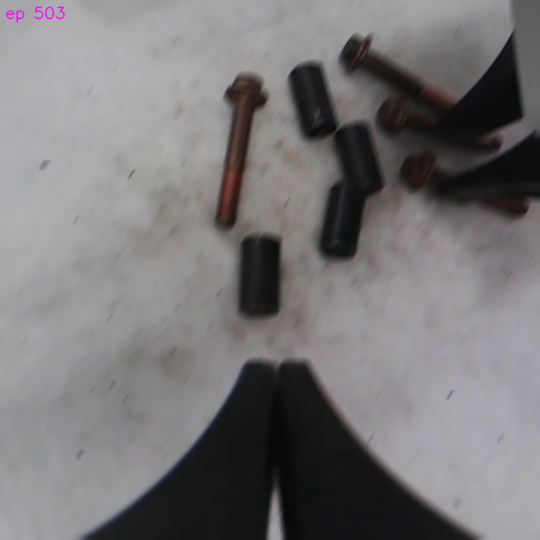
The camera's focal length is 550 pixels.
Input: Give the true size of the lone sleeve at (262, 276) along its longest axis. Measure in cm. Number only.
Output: 3.5
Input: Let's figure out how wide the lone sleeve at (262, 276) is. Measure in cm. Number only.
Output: 1.7
